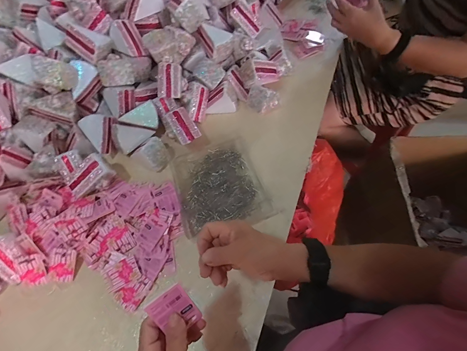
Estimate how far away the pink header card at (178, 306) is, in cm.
30.3
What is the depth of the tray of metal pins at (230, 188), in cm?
55.6
